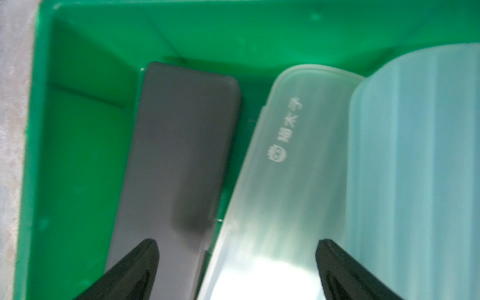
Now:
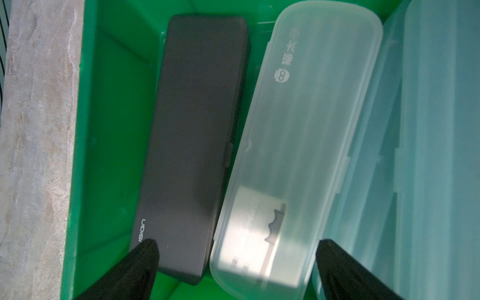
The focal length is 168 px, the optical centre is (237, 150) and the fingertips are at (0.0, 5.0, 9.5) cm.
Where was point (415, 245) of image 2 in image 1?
out of view
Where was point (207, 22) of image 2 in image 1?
[192, 77]
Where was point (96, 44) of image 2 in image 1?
[47, 103]
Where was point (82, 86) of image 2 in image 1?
[30, 142]
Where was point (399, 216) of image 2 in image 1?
out of view
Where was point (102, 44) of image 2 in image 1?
[56, 101]
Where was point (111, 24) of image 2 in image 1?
[69, 78]
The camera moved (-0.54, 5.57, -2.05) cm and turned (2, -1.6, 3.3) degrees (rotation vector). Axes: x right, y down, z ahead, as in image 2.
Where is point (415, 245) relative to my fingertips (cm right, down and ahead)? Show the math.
Match in image 1: out of view, so can't triangulate
Estimated depth: about 9.5 cm
Right of the camera: about 10.1 cm
Down from the camera: about 5.0 cm
From the fingertips = (right, down, depth) - fingertips = (10.1, 5.0, 9.5) - (0.0, 5.0, 9.5) = (10.1, 0.0, 0.0) cm
Would the fingertips close on that exact spot? no
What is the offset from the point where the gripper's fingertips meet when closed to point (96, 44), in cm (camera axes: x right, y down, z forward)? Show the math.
Match in image 1: (47, 103)
Lens distortion: small
Corrected for the turn = (47, 103) rotated by (-2, 1.6, -3.3) degrees = (57, 121)
Parallax in y = 121 - 44 = 77 px
Pixels from centre = 121 - 150 = -29 px
Depth = (focal length * move down - pixels from centre * move ahead) / parallax = (168 * 5.57 - (-29) * (-2.05)) / 77 = (935.76 - 59.45) / 77 = 876.31 / 77 = 11.4 cm
Right of the camera: about -9.6 cm
Down from the camera: about -6.8 cm
From the fingertips = (right, down, depth) - fingertips = (-9.6, -6.8, 11.4) - (0.0, 5.0, 9.5) = (-9.6, -11.8, 1.9) cm
Would the fingertips close on that exact spot? no
